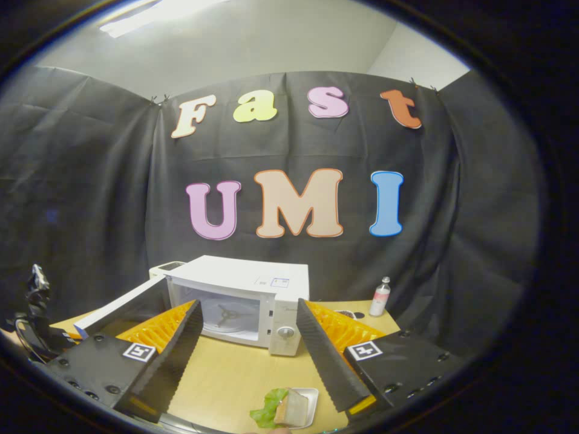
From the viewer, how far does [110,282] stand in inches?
23.56

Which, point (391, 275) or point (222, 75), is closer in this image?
point (391, 275)

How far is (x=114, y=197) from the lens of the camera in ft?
2.130

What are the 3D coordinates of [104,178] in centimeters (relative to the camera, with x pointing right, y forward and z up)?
(-85.8, 58.2, 22.7)

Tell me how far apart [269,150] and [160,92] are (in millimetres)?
996

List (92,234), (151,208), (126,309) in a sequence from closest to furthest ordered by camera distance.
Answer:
(126,309) → (92,234) → (151,208)

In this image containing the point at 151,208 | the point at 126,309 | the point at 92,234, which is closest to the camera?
the point at 126,309

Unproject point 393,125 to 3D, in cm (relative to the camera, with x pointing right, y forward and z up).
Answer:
(51.1, 70.7, 47.2)

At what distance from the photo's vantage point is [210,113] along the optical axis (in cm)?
82.2

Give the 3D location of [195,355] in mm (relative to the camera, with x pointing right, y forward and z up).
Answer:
(-239, 360, -453)

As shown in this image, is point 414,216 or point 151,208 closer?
point 414,216

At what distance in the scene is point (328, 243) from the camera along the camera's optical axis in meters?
0.785

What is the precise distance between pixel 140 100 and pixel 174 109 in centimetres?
26.1

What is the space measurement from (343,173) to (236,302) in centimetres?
70.9

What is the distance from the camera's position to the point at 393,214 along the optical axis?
74.7 centimetres

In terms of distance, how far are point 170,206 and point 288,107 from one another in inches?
32.17

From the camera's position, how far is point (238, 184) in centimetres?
81.0

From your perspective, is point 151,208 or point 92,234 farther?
point 151,208

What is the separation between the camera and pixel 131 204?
760 millimetres

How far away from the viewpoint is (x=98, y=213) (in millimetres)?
562

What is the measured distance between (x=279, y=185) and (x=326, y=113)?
0.445 meters

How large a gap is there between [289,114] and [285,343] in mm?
978

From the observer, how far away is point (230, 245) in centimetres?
83.3
